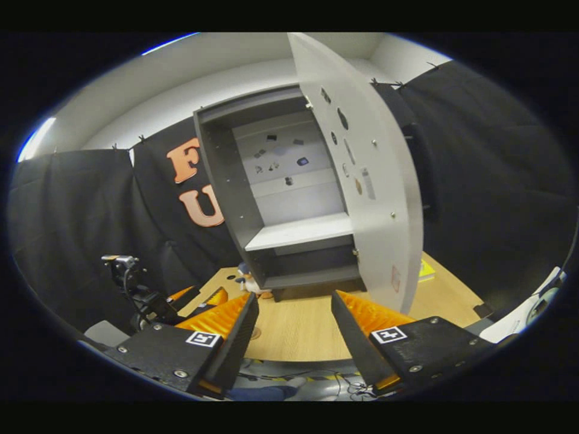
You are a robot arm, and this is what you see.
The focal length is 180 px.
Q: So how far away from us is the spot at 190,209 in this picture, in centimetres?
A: 94.4 centimetres.
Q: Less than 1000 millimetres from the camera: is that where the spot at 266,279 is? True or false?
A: True.
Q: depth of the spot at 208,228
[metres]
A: 1.011 metres.
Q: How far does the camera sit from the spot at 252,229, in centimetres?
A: 74.7 centimetres.
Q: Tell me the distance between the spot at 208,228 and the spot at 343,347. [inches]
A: 38.3 inches.
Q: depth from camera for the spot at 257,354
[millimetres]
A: 421 millimetres.
